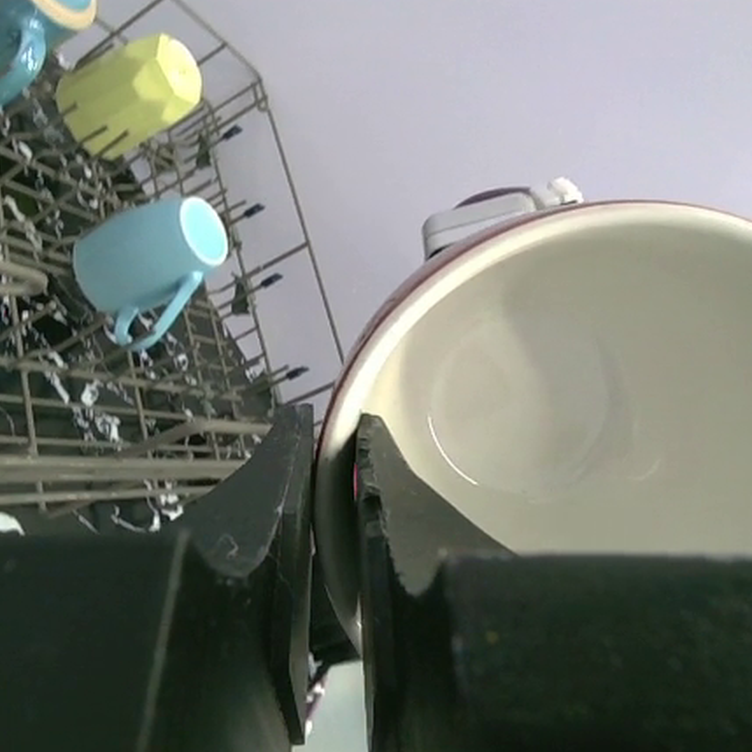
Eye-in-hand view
The real-world width of the light-blue cup located at (155, 251) is close to 0.12 m.
The light-blue cup located at (155, 251) and the mug located at (139, 88) are 0.16 m apart.
In real life, the mug located at (139, 88) is about 0.13 m long.
